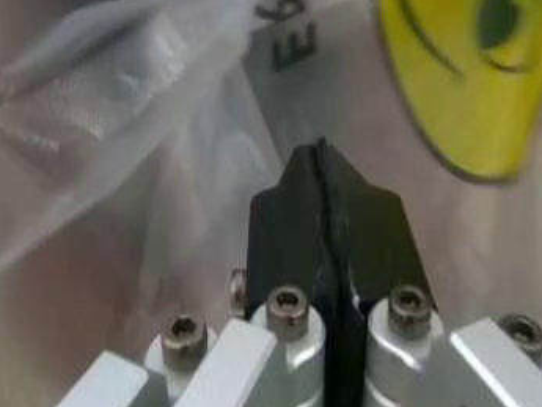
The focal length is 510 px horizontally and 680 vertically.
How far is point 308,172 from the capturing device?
0.121 metres

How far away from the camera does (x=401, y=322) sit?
0.281 feet

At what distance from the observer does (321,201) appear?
0.376 ft

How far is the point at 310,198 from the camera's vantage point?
115 millimetres

